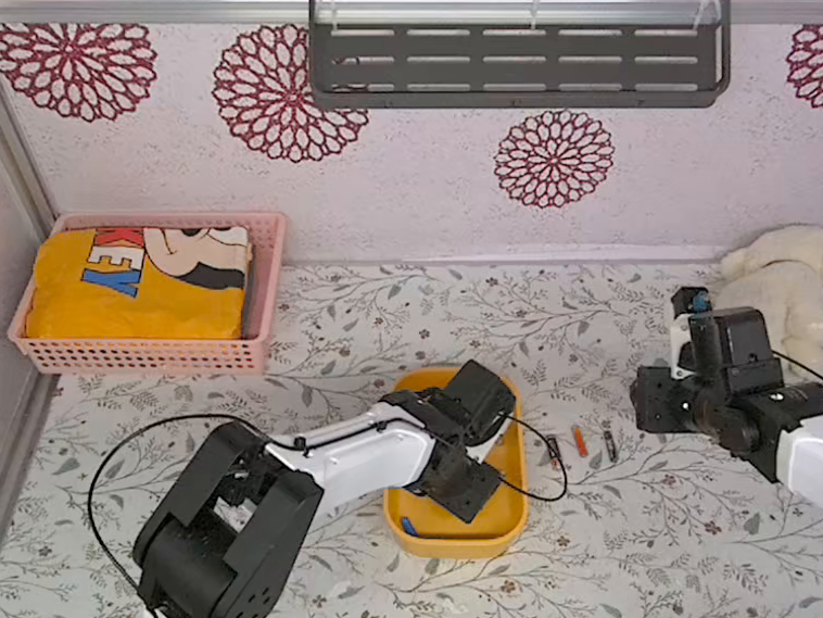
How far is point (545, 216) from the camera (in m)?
1.230
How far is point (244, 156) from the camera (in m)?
1.134
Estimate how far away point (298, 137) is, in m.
1.115
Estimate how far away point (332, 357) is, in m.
1.136
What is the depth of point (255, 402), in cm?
108.2
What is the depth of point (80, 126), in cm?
108.9
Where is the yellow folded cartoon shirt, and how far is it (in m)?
(190, 281), 1.124 m
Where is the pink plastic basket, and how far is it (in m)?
(105, 291), 1.097 m
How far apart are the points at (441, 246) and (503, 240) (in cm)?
9.7
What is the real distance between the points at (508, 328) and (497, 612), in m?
0.418
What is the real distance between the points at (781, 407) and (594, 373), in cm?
48.1
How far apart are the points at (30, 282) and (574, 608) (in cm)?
82.9
